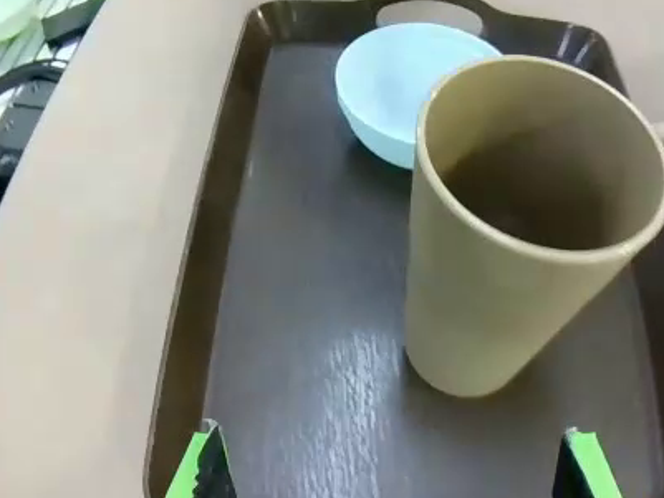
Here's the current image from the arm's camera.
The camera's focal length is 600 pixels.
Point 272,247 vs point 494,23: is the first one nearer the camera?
yes
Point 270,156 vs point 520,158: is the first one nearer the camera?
no
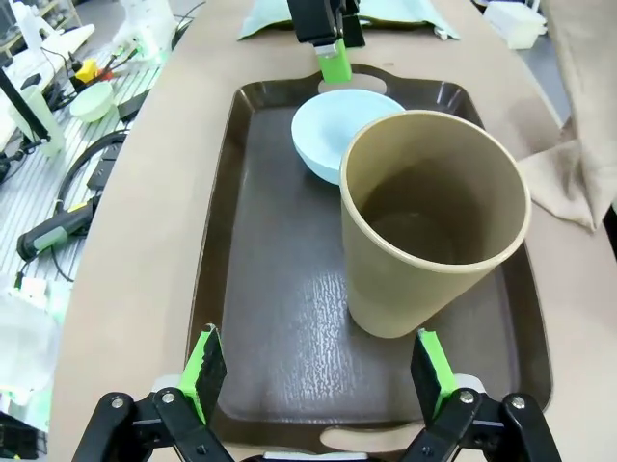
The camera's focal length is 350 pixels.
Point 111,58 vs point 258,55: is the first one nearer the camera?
no
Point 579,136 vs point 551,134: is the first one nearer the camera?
yes
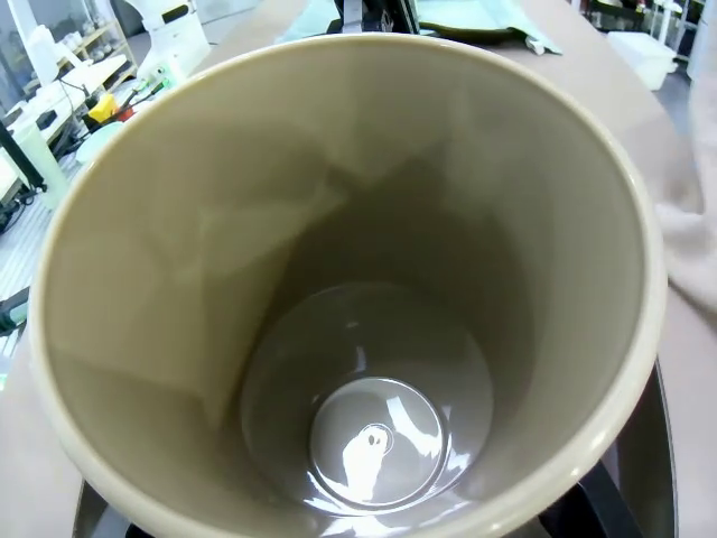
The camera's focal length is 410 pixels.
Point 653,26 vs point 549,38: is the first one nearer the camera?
no
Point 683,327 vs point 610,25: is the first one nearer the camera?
yes
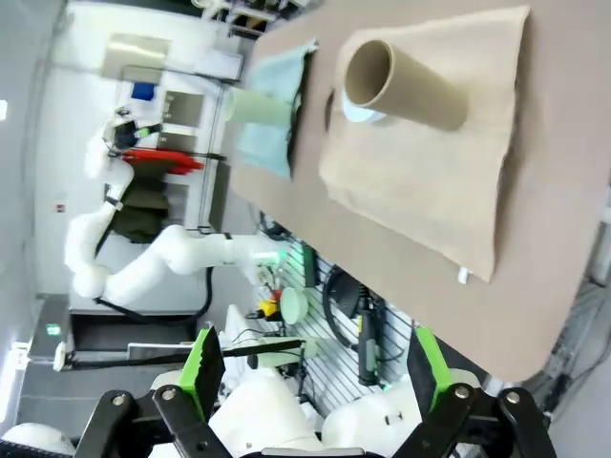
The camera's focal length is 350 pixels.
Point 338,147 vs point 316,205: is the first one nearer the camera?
yes
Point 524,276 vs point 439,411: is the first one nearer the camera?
no
